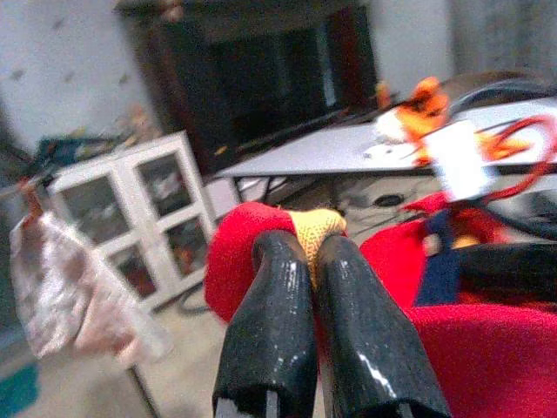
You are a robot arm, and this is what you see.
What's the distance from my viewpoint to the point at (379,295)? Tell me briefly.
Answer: 2.6 in or so.
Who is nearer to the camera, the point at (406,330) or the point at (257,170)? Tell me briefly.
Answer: It's the point at (406,330).
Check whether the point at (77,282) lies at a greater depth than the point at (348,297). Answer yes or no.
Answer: yes
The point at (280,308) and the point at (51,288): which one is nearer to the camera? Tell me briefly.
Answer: The point at (280,308) is nearer.
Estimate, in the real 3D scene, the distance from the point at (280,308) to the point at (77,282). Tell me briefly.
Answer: Close to 34.8 in.
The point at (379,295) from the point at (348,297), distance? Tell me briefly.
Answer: Around 0.2 in.
